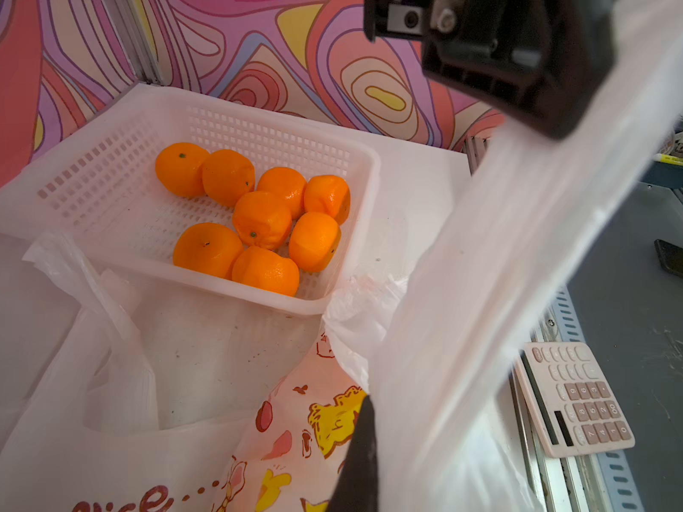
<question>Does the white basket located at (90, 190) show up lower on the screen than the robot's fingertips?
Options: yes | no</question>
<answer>no</answer>
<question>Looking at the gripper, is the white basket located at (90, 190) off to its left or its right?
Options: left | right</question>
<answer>left</answer>
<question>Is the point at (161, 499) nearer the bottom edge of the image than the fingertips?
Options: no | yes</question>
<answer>yes</answer>
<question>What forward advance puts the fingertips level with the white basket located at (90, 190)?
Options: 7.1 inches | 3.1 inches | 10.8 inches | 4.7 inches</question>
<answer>10.8 inches</answer>
